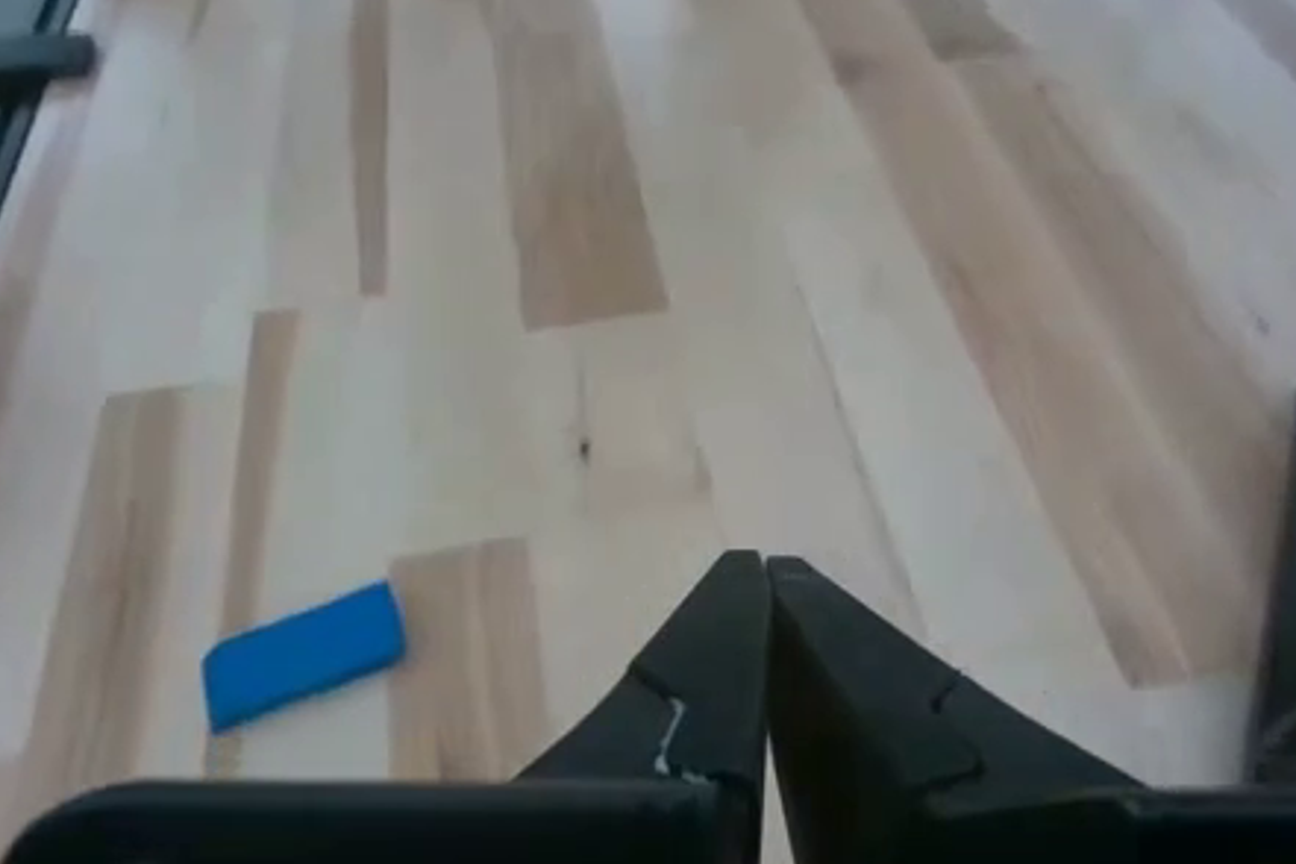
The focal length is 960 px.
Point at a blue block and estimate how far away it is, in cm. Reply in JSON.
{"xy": [304, 653], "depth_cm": 23.4}
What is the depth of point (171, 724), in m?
0.23
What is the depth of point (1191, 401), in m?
0.28
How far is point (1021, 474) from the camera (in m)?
0.27
